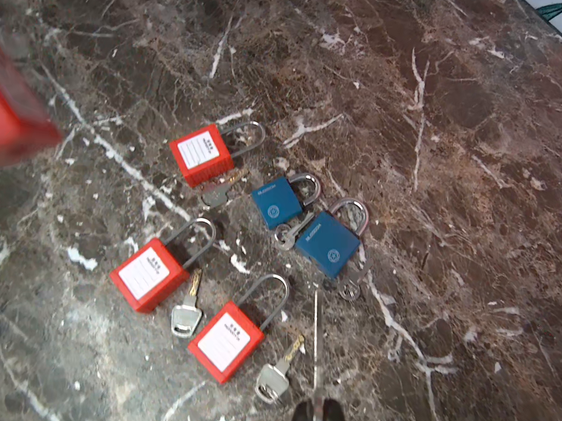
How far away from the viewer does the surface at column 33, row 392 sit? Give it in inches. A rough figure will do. 10
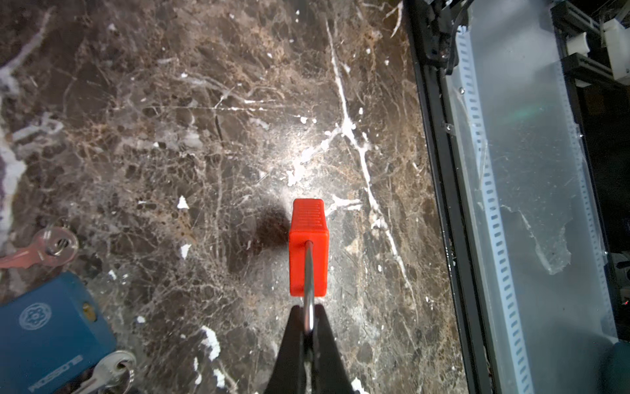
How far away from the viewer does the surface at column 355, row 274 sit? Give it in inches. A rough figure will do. 8
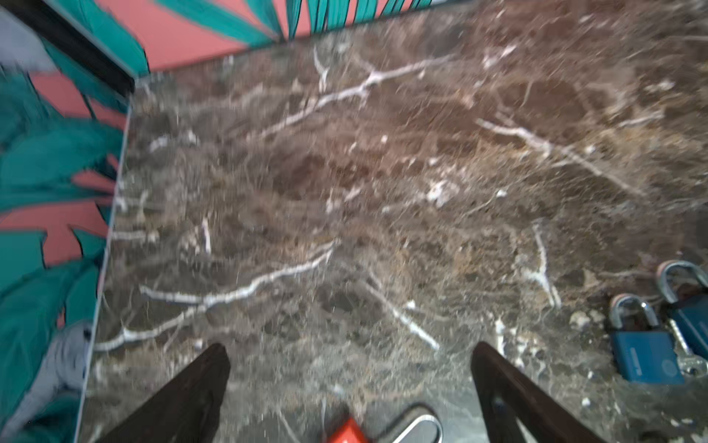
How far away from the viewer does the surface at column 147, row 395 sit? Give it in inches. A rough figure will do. 10
